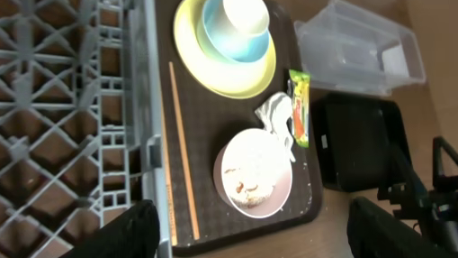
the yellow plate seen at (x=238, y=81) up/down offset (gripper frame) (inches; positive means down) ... 3.7
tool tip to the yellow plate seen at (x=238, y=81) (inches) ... 15.0
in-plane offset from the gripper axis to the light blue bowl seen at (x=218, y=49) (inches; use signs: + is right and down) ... -1.8, 1.3
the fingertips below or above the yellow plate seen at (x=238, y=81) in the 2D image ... below
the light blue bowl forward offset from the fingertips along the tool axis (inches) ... 13.3
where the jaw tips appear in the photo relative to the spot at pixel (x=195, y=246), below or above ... above
